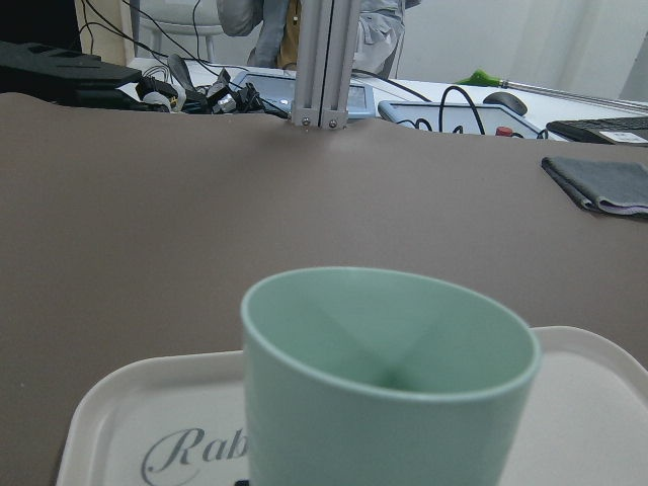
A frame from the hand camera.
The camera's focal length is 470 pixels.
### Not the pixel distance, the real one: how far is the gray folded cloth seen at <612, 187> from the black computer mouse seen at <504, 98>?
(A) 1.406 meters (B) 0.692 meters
B

